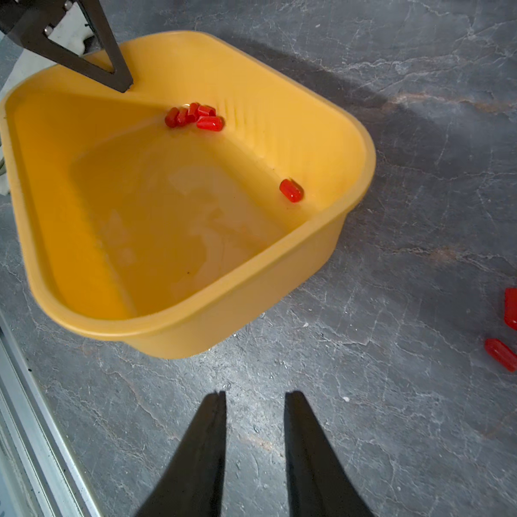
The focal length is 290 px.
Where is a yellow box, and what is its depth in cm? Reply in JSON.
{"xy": [166, 241], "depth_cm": 22.2}
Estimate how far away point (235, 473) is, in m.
0.219
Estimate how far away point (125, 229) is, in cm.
23.0
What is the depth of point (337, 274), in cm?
21.6
